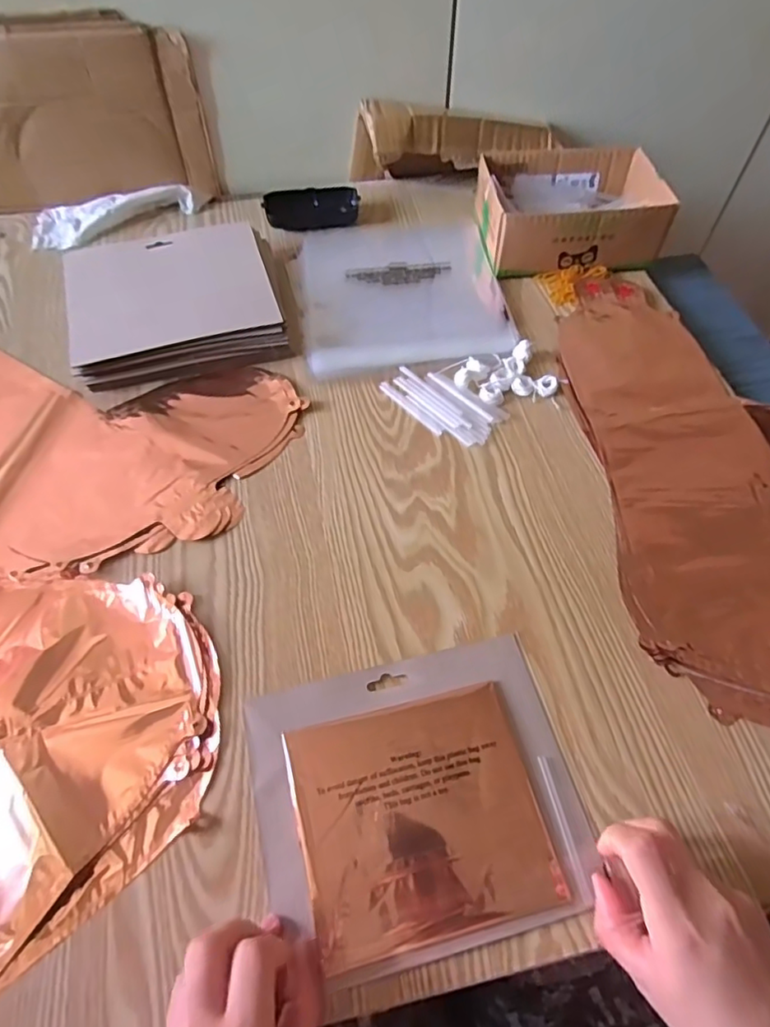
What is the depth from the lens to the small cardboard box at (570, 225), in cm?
63.7
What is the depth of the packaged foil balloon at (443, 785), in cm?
35.4
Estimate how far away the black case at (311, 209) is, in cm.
66.3
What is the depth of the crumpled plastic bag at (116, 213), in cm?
66.6
